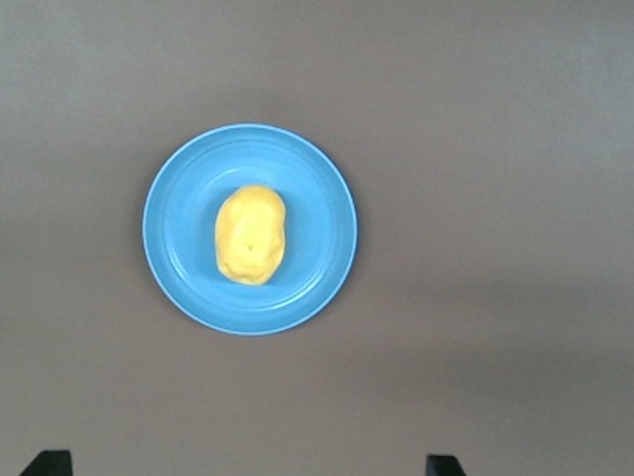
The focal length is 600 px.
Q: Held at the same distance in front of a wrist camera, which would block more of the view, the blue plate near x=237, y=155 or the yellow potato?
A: the blue plate
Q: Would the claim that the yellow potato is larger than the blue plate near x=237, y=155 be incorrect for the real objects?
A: yes
